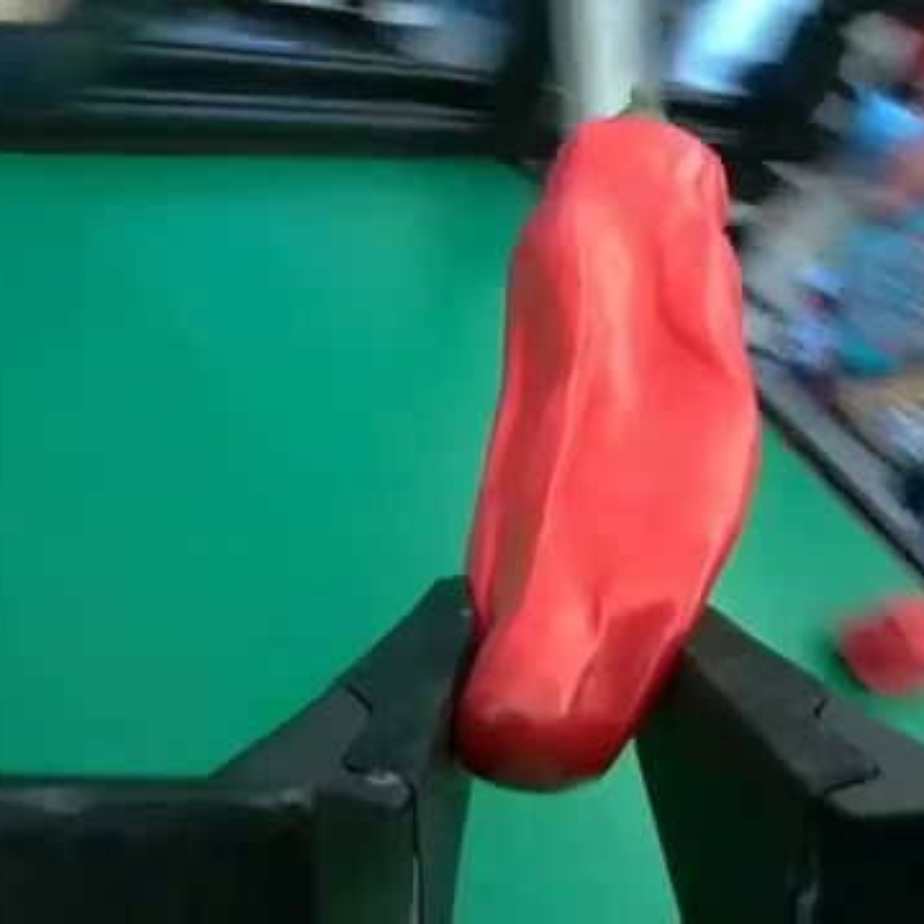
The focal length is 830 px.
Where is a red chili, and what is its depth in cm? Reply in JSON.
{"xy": [537, 725], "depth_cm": 8.0}
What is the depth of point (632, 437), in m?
0.090
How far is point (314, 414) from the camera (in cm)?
24.4
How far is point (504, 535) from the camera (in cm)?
9.1
